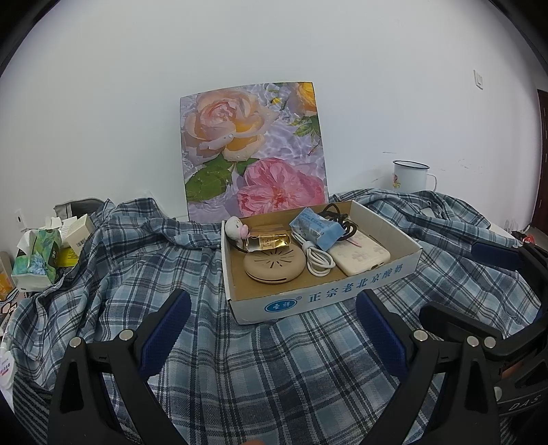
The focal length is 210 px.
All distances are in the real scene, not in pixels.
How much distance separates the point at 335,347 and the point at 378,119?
591 millimetres

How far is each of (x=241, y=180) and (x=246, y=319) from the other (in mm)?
293

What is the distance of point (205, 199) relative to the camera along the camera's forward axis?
415mm

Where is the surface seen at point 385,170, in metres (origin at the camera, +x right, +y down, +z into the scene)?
(0.340, -0.185, 0.559)

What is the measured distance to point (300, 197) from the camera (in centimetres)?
42.9

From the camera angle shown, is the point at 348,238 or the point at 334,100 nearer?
the point at 348,238

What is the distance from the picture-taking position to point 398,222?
1.101ft

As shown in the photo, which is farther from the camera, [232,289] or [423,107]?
[423,107]

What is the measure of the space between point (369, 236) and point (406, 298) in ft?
0.479

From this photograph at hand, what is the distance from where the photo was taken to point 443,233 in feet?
0.949

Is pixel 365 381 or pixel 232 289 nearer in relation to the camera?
pixel 365 381

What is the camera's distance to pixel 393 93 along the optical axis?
0.457 meters

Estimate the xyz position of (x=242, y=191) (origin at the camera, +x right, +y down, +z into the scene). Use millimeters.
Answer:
(-63, -81, 418)

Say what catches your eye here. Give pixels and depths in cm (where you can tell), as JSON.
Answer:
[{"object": "round tan disc", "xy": [274, 265], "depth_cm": 25.9}, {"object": "gold wrapper", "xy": [269, 242], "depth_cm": 26.9}, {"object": "white enamel mug", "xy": [411, 178], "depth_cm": 43.4}, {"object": "shallow cardboard box", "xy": [322, 298], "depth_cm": 20.3}, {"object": "blue packet", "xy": [317, 231], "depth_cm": 27.4}, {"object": "coiled white cable", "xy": [319, 262]}]

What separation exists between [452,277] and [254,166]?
1.320ft

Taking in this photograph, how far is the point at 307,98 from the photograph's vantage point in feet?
1.281

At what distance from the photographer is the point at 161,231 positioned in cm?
32.2

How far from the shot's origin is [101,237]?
275 mm
